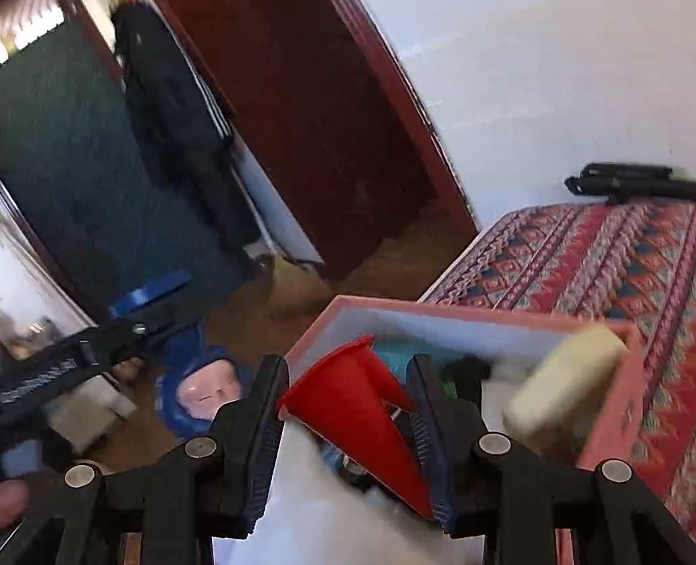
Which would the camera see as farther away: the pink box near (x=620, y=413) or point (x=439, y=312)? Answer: That would be point (x=439, y=312).
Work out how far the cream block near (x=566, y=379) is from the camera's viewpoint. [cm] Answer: It's roughly 24 cm from the lens.
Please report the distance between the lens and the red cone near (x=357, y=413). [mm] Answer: It's about 106 mm away.
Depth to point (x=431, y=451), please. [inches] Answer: About 3 in from the camera.
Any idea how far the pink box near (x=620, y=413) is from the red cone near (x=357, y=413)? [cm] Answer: 23 cm or so.
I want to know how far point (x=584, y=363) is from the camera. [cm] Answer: The depth is 24 cm.
